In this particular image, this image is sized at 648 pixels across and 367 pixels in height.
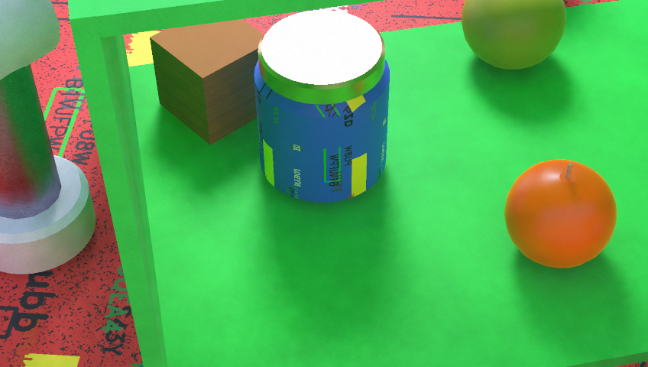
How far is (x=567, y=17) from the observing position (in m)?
0.81

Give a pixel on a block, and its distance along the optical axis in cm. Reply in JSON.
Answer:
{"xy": [208, 76], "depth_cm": 67.3}

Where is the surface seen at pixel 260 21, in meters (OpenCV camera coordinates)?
(-0.049, -0.123, 0.822)

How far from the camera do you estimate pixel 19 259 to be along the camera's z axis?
2.070 ft

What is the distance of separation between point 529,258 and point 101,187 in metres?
0.28

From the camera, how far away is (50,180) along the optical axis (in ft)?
2.06

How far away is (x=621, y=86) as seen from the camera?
2.461ft

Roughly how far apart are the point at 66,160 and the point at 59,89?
0.12 metres

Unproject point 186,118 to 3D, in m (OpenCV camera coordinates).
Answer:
(-0.092, -0.043, 0.720)

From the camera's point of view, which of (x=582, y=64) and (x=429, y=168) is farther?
(x=582, y=64)

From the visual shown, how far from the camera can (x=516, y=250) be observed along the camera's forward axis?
0.64 meters

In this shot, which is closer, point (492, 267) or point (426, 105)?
point (492, 267)

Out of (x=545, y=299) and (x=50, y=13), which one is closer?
(x=50, y=13)

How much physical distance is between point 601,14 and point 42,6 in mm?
438

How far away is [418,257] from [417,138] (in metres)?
0.10

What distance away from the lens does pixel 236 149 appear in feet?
2.32

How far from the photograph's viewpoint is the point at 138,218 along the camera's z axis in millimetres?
484

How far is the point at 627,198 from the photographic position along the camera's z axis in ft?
2.21
